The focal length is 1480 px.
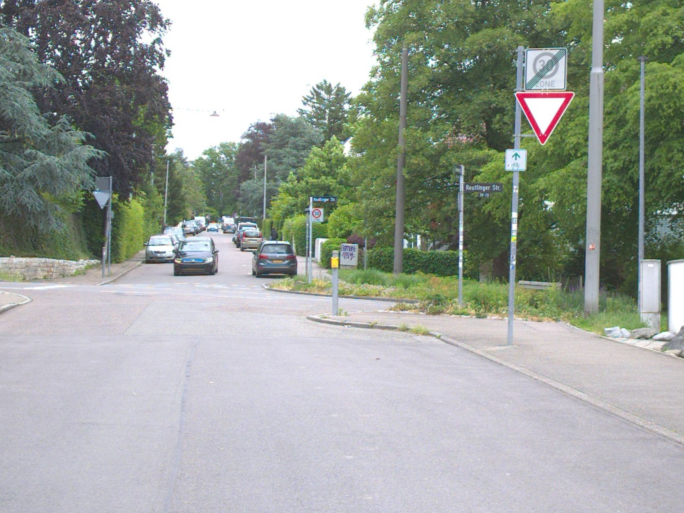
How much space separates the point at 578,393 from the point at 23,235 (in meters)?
44.9

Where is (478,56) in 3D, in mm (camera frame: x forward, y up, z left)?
(56274, 7550, -5194)

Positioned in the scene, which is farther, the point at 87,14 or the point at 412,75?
the point at 87,14

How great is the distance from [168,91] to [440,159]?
73.2 ft

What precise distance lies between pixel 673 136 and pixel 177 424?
35443 mm

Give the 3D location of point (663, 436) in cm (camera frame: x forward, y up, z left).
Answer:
(1174, -141, -254)

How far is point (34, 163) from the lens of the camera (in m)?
57.0

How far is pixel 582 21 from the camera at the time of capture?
5657 centimetres

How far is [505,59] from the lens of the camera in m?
56.0

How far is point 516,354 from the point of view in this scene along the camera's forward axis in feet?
64.5

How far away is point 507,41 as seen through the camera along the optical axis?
56331mm

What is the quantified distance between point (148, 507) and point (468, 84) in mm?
50597

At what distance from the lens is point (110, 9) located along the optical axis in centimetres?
6993

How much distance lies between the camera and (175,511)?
8.17m

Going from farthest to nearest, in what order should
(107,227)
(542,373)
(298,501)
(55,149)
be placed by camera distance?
(107,227), (55,149), (542,373), (298,501)

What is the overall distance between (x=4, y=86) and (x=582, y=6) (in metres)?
21.5

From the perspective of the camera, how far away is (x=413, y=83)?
187 ft

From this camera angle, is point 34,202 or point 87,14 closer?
point 34,202

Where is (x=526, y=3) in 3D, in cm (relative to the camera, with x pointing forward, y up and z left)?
(5772, 978, -719)

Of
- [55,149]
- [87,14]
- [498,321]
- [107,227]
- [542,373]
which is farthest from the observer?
[107,227]

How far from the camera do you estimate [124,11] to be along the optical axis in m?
69.9

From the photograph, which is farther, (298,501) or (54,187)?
(54,187)

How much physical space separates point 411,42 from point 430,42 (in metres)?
2.07
